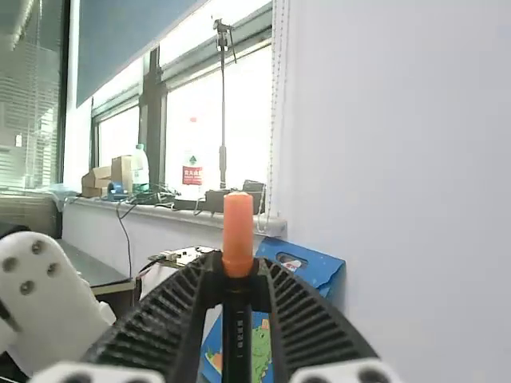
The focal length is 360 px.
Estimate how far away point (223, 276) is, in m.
0.117
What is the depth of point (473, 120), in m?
0.447
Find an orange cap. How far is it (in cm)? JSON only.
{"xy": [238, 223], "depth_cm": 11.4}
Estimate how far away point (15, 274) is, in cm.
12.7
